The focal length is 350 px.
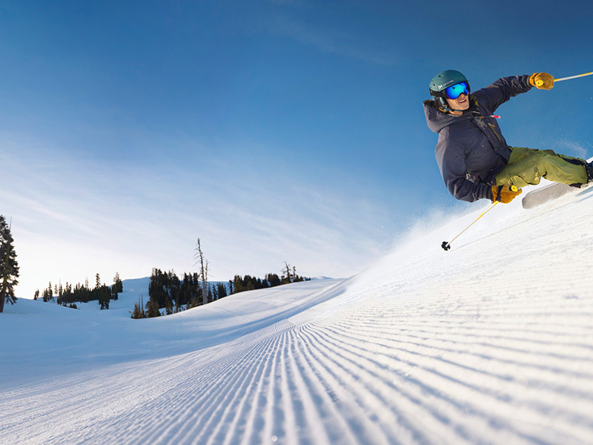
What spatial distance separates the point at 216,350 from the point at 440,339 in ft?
13.0

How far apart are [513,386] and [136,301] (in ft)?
265

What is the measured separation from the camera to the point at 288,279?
185ft

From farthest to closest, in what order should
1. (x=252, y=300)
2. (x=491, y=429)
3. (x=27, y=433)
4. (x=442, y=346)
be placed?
(x=252, y=300) > (x=27, y=433) > (x=442, y=346) > (x=491, y=429)

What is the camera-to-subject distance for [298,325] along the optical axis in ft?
14.2

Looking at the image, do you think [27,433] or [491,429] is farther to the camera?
[27,433]

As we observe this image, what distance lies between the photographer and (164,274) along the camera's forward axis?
77.9 m

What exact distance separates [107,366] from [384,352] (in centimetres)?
653

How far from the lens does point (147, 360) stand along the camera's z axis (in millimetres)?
6491

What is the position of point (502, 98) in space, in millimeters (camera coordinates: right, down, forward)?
(2649, -1591, 4472)

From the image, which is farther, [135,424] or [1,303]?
[1,303]

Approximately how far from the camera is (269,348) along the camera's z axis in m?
2.78

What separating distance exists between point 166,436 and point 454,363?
3.16 ft

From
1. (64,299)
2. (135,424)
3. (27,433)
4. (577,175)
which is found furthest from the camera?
(64,299)

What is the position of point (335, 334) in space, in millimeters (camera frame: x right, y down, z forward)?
(261, 756, 2358)

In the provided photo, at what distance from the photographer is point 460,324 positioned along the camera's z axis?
130 cm

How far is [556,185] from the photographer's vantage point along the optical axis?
460cm

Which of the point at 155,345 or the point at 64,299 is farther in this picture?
the point at 64,299

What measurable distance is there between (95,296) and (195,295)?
3321cm

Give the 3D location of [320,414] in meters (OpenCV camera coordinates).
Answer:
(0.06, 0.52, 0.95)

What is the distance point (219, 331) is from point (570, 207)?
1168 cm

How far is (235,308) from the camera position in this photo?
19.4 m

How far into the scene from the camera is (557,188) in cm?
457
